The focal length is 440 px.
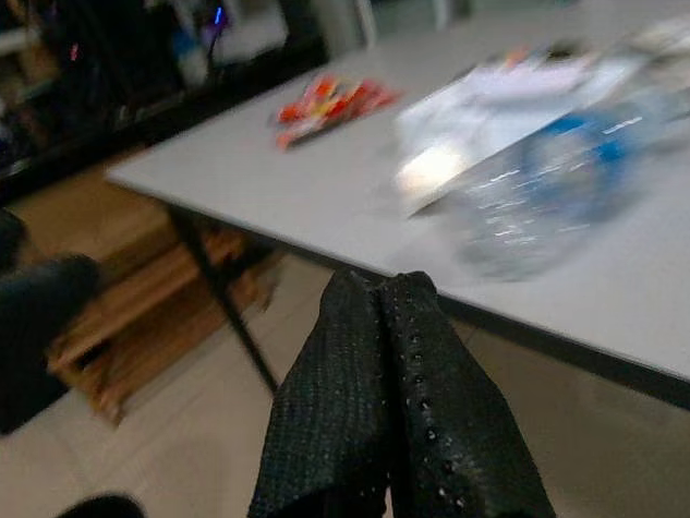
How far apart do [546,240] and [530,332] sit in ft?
0.203

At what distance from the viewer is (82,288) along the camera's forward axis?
0.434 feet

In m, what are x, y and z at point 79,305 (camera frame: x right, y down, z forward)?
(-0.080, 0.014, 0.133)

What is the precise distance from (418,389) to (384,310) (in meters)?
0.023

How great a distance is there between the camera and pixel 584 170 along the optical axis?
0.223 meters

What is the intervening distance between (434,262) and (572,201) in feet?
0.259

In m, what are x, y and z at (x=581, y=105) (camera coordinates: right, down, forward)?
(0.157, -0.102, 0.291)

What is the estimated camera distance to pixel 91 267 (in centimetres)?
13.5

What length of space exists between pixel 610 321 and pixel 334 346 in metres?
0.165

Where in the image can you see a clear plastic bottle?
[554, 200]

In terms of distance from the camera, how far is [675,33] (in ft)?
1.096

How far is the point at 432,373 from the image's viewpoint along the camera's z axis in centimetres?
6.3

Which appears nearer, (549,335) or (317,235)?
(549,335)

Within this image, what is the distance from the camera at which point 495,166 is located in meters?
0.223

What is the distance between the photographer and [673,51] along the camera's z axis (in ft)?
1.022

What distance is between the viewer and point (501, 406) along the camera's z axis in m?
0.063

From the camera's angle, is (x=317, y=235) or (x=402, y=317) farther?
(x=317, y=235)

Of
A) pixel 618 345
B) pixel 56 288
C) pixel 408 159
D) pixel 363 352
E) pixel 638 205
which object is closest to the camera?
pixel 363 352
